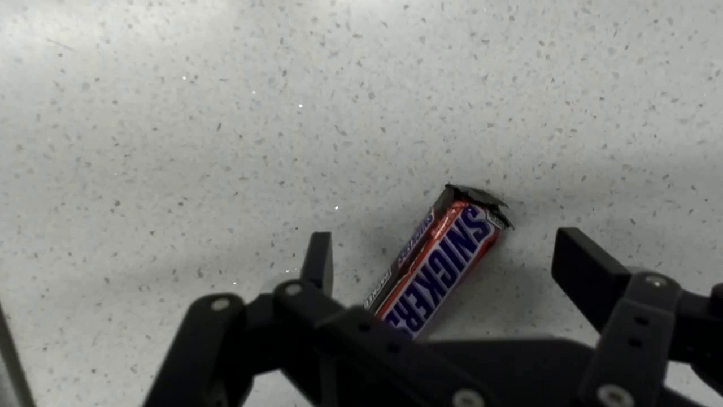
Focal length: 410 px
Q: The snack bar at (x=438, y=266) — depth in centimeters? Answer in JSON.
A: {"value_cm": 18.8}
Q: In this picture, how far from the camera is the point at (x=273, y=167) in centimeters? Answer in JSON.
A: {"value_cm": 20.0}
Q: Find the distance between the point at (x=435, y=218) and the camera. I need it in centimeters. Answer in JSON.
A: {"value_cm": 18.9}
